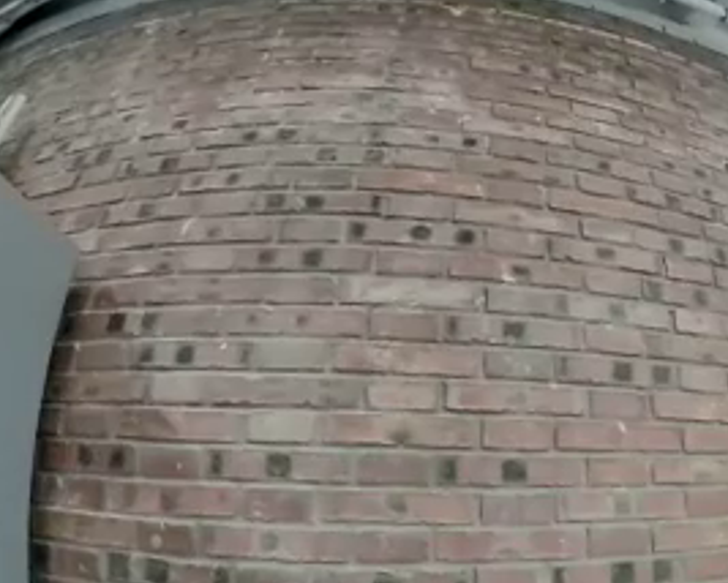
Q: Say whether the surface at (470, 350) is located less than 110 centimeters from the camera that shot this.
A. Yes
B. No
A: A
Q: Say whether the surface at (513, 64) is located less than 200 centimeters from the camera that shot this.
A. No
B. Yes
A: B
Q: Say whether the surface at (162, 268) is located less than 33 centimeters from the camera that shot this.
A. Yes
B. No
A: B
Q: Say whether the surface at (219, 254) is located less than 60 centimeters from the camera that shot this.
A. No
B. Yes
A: A
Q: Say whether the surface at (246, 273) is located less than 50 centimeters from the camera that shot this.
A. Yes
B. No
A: B
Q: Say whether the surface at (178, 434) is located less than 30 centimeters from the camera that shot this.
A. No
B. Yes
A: A
